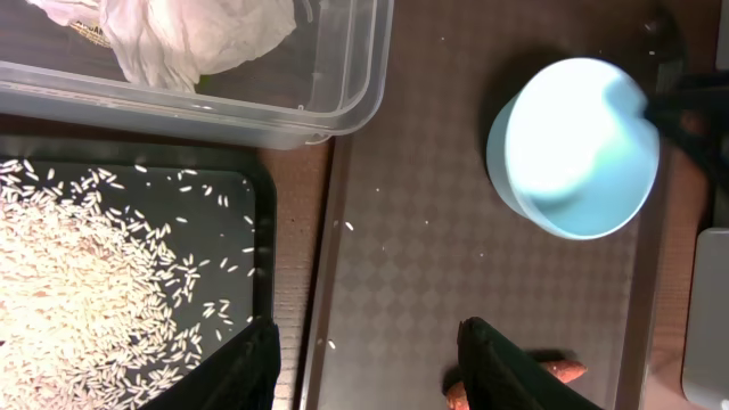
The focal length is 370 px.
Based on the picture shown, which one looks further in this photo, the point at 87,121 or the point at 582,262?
the point at 582,262

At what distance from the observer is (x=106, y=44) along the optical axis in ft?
0.644

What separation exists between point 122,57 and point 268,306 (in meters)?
0.154

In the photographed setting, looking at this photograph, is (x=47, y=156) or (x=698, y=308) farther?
(x=698, y=308)

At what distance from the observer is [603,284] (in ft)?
1.046

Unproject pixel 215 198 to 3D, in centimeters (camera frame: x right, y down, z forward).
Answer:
(-9.1, -0.4, 22.3)

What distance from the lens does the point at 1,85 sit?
0.360 feet

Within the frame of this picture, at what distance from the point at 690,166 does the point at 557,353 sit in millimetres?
225

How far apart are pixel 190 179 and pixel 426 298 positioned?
0.176 metres

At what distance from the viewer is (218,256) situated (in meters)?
0.224

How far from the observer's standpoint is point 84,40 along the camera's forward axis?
0.197 m

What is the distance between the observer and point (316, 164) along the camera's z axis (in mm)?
243

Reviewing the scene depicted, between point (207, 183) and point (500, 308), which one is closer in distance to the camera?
point (207, 183)

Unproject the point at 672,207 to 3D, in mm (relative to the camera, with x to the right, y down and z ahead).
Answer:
(288, 2, 345)

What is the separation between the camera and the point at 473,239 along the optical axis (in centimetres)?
27.8

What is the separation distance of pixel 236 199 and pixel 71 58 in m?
0.113

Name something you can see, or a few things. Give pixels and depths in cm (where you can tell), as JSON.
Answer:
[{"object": "clear tub", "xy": [341, 103]}, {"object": "black tray", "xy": [264, 228], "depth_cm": 23.0}, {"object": "small light blue bowl", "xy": [574, 148], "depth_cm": 27.8}, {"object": "brown serving tray", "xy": [457, 251], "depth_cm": 27.4}]

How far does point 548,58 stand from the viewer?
0.963 ft
